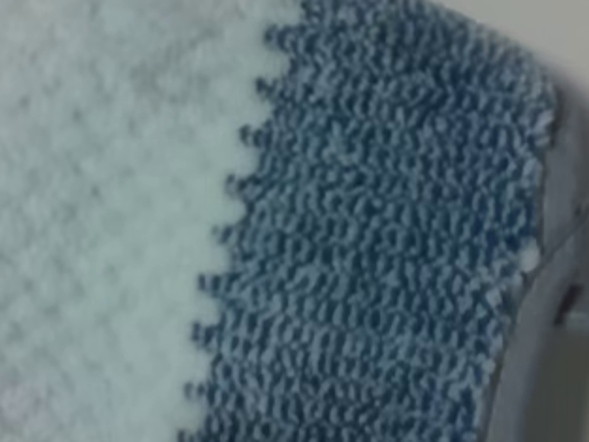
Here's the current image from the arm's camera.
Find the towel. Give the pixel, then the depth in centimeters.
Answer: (x=10, y=271), 18.8 cm
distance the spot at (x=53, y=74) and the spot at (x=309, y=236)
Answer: The actual distance between the spot at (x=53, y=74) and the spot at (x=309, y=236) is close to 5.0 cm.
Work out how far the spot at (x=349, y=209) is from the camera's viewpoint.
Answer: From where the picture was taken, the spot at (x=349, y=209) is about 18.2 cm away.
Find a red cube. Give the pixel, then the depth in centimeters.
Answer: I don't see the red cube anywhere in the frame.
